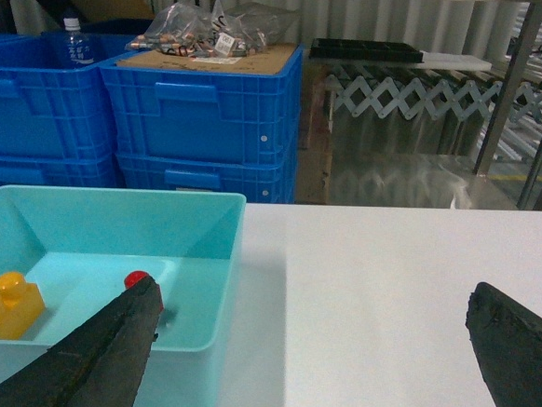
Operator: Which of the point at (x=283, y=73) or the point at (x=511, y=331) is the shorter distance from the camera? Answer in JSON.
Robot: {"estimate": "point at (x=511, y=331)"}
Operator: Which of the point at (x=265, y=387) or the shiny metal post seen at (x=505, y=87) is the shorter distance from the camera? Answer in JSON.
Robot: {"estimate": "point at (x=265, y=387)"}
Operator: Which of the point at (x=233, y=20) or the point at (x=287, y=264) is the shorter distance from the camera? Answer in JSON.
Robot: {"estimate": "point at (x=287, y=264)"}
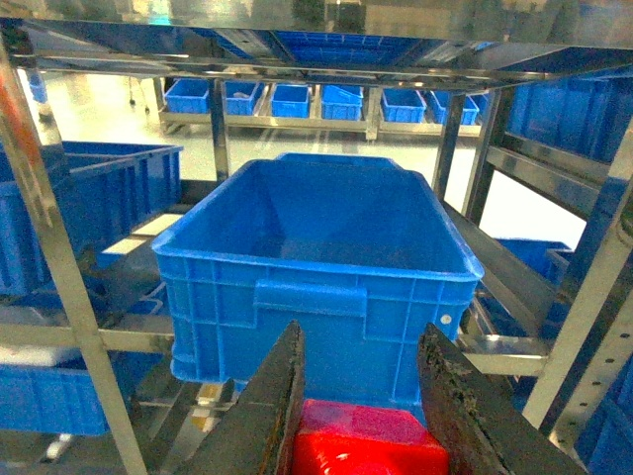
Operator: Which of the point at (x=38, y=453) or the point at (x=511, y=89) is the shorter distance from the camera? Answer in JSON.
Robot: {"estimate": "point at (x=38, y=453)"}
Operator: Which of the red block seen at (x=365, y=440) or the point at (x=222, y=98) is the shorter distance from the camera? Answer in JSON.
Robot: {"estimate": "red block seen at (x=365, y=440)"}
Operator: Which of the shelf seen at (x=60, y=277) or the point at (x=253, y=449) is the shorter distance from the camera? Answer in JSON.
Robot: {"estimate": "point at (x=253, y=449)"}
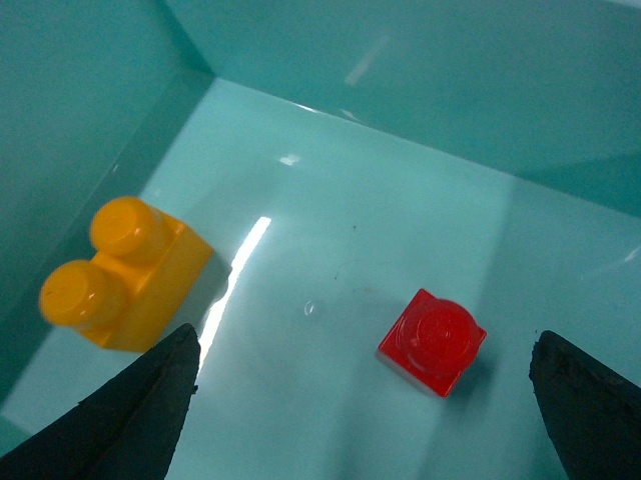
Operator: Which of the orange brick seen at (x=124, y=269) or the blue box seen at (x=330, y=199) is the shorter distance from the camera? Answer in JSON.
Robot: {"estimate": "orange brick"}
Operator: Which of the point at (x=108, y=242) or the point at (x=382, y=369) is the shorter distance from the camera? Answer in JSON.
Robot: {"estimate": "point at (x=108, y=242)"}
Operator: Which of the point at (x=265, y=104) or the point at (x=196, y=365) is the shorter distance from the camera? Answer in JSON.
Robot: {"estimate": "point at (x=196, y=365)"}
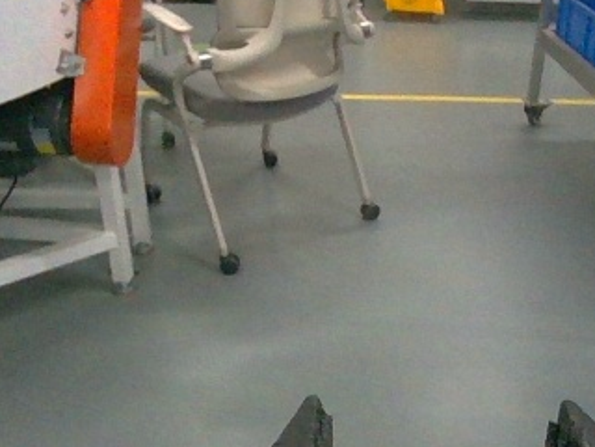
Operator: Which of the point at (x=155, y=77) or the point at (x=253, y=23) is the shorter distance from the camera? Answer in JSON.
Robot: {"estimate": "point at (x=253, y=23)"}
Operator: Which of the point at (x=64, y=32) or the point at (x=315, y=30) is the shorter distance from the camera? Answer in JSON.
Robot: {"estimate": "point at (x=64, y=32)"}
